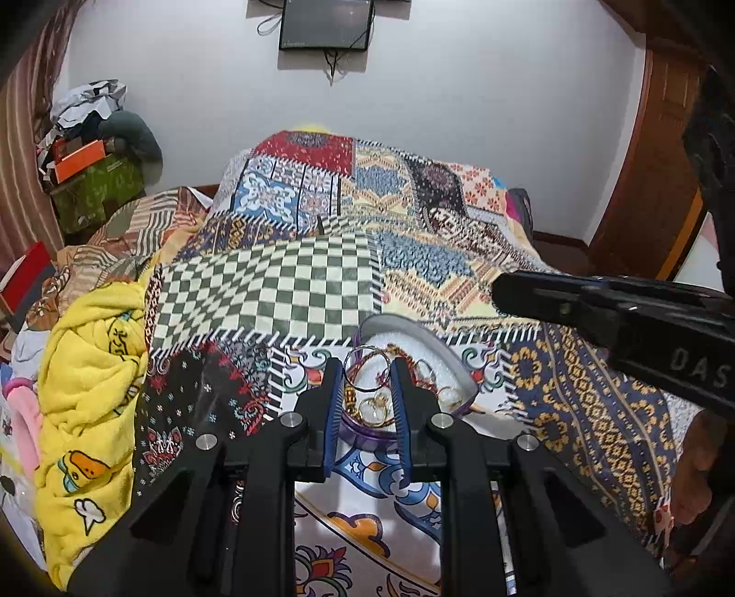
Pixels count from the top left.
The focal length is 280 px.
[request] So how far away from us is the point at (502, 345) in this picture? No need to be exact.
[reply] around 24 cm
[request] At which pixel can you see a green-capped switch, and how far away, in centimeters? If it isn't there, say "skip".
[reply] skip
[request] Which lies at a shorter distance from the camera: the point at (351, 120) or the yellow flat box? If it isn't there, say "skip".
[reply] skip
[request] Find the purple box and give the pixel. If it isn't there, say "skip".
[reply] (452, 363)
